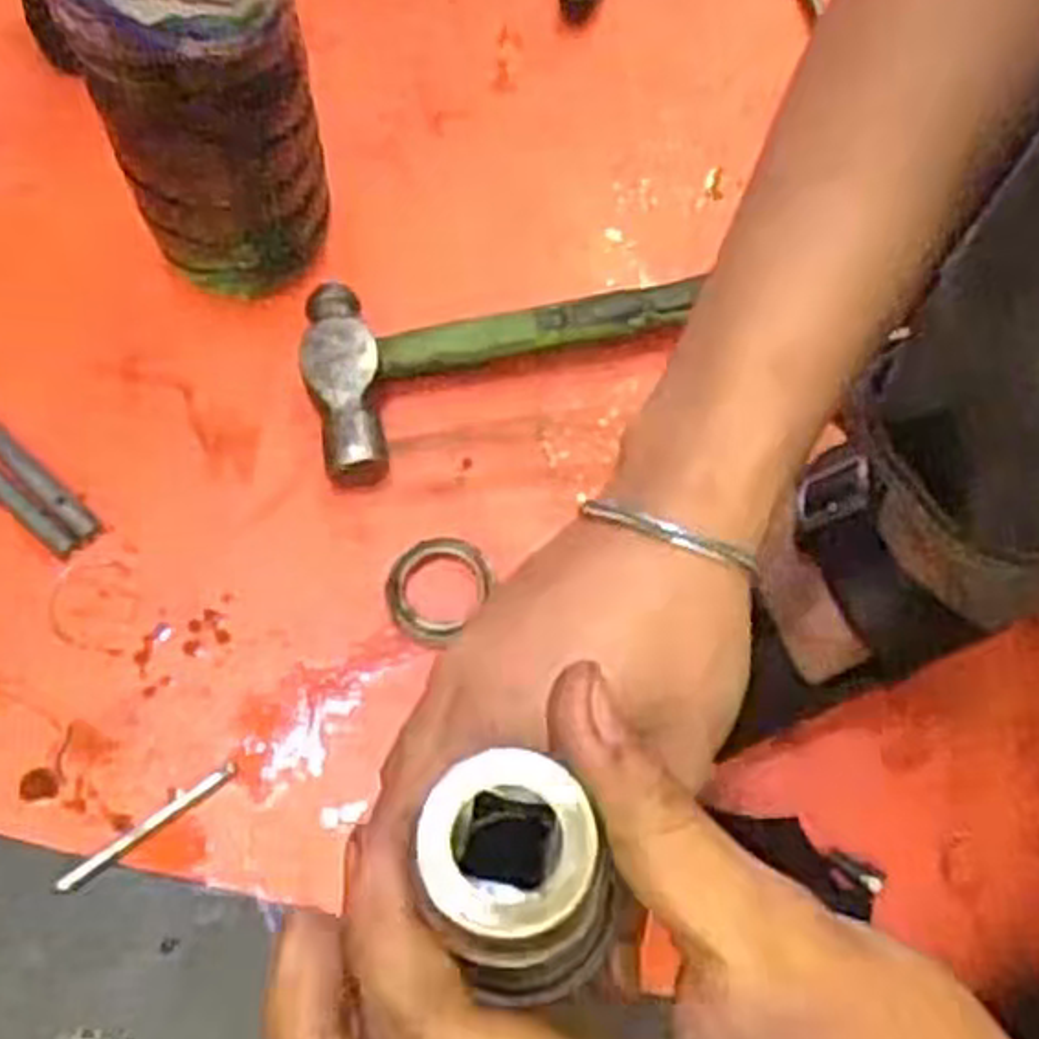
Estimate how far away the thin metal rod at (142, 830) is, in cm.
51.5
